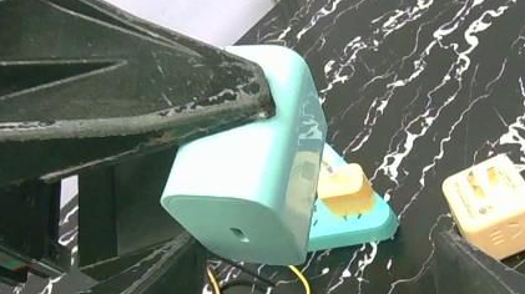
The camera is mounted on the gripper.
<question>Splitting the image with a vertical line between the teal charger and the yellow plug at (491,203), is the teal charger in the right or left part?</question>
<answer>left</answer>
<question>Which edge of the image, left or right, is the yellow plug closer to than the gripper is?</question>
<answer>right</answer>
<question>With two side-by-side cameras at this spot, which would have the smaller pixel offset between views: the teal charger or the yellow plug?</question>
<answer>the yellow plug</answer>
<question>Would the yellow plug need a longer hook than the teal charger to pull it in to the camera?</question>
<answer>yes</answer>
